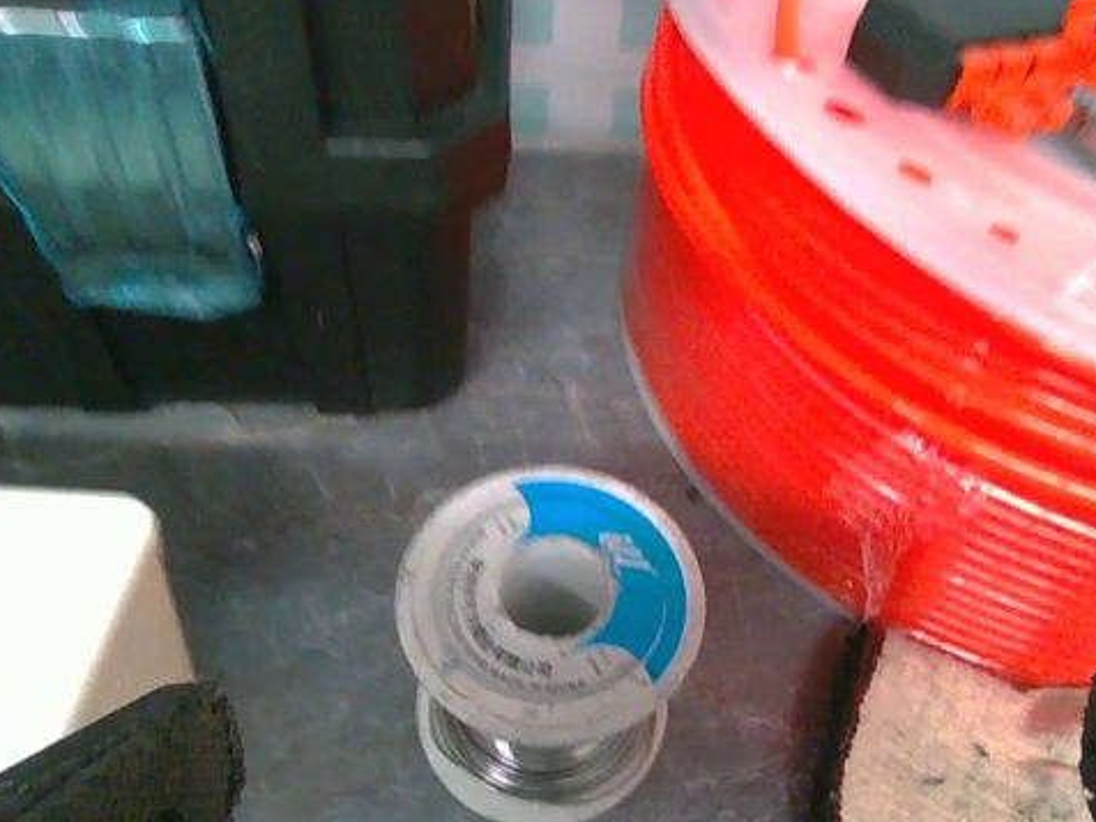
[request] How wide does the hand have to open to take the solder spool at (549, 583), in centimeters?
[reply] Approximately 6.0 cm.
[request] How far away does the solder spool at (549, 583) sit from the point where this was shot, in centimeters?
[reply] I'd say 19.1 cm.
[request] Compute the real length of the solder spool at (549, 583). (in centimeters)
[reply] Estimated 8.8 cm.
